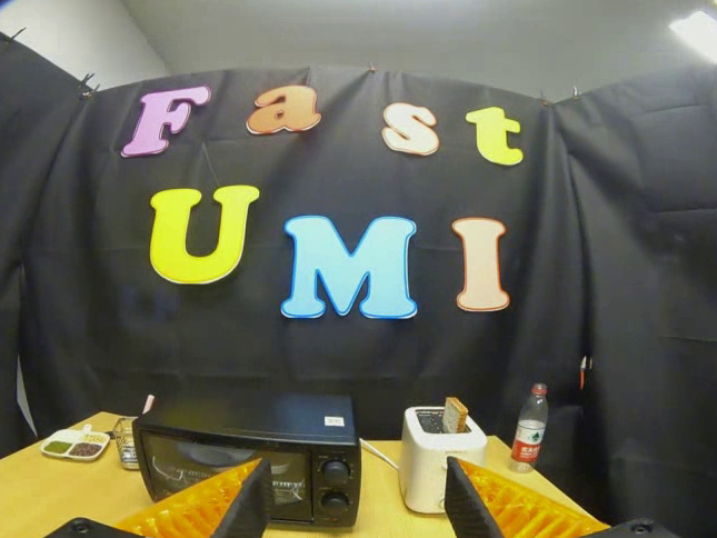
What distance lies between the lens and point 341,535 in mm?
387

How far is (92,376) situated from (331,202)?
94.5 cm

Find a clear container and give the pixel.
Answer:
(128,442)

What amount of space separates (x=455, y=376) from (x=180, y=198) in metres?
0.98

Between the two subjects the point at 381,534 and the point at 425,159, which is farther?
the point at 425,159

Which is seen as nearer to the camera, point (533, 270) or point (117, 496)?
point (117, 496)

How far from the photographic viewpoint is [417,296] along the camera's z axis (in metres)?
0.95

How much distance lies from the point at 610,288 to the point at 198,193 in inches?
46.60

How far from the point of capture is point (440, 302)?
3.108ft

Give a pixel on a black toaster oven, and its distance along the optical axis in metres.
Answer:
(250, 447), 0.402 metres

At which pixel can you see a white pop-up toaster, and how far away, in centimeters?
[436, 458], 44.6 centimeters

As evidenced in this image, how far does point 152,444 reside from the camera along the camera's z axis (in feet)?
1.29

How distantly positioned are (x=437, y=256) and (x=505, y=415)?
0.57 m

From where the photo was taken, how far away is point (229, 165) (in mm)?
976

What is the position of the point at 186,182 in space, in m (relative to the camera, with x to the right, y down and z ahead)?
(-0.510, -0.310, 0.955)

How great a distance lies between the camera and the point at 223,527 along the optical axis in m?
0.07

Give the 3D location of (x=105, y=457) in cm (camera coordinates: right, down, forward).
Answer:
(-55.8, 43.2, 51.1)

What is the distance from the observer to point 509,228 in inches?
39.01

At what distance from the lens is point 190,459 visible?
1.295 ft

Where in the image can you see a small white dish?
(76,446)

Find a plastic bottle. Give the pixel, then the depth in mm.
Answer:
(529,427), 596 mm

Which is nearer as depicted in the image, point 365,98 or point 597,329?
point 597,329
